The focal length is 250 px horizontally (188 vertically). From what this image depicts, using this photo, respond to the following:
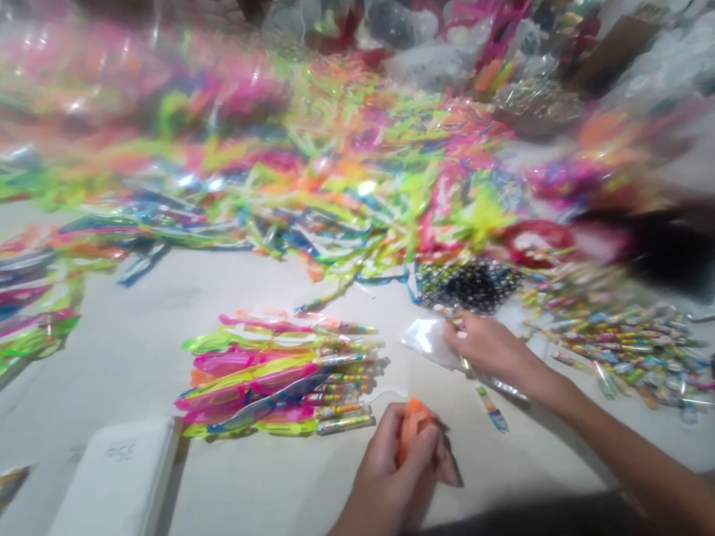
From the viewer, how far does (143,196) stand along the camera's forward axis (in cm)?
48.9

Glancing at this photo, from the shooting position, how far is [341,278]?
1.373 feet

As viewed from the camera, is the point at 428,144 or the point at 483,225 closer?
the point at 483,225

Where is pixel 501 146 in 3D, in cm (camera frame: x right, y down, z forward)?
(40.5, -45.7, 65.0)

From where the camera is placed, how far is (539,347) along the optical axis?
13.47 inches

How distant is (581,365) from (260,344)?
444 mm

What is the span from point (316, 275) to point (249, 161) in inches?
16.24

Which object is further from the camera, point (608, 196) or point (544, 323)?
point (608, 196)

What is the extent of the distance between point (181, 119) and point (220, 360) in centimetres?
74.8

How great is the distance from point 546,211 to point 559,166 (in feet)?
0.535

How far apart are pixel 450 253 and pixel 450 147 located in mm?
452

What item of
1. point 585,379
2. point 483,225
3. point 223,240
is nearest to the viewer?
point 585,379

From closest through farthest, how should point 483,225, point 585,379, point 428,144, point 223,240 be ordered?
point 585,379 < point 483,225 < point 223,240 < point 428,144

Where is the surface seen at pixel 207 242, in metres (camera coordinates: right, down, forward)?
(-0.249, -0.058, 0.471)

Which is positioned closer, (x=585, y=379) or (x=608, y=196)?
(x=585, y=379)

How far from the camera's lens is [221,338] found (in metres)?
0.345

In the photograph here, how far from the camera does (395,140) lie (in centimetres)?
69.7

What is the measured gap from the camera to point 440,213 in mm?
447

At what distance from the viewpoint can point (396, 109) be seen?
91.4cm

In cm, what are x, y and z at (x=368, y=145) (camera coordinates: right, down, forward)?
(3.2, -45.3, 69.5)

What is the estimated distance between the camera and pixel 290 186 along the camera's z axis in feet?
1.800

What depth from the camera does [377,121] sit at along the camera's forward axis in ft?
2.799

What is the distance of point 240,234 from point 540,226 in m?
0.605
